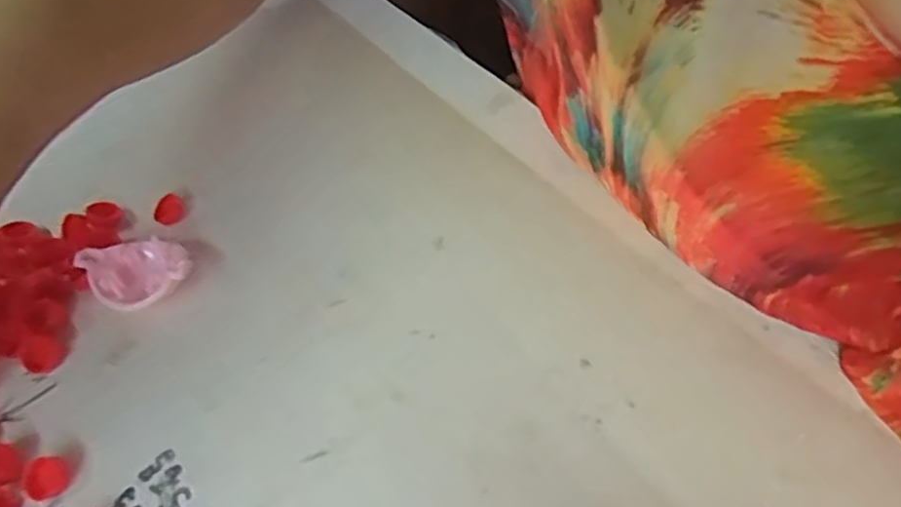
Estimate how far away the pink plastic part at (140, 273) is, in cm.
26.6
